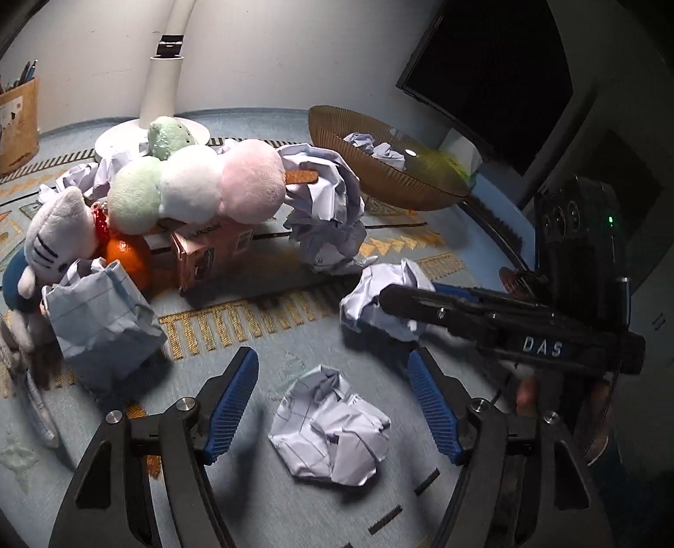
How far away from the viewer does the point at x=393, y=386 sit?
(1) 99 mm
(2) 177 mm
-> (2)
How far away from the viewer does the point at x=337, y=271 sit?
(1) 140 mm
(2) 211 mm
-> (2)
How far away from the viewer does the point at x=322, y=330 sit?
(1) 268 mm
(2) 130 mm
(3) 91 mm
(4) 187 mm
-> (4)
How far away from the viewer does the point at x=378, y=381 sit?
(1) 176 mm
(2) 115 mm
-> (1)
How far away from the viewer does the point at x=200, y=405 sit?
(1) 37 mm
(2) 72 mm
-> (2)
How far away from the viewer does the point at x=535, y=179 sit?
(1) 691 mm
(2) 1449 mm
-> (2)
